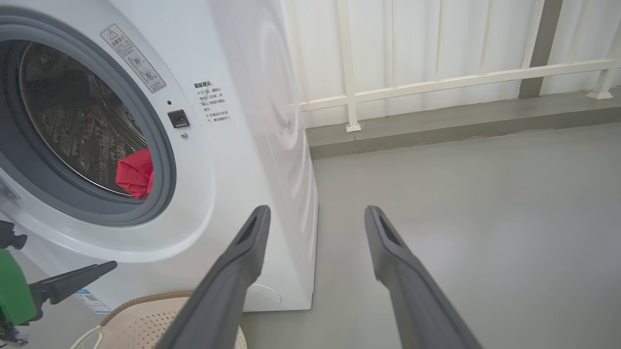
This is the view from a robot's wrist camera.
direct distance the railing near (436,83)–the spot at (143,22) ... 1198 millimeters.
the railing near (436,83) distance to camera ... 1096 millimeters.
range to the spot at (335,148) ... 1171 millimeters.
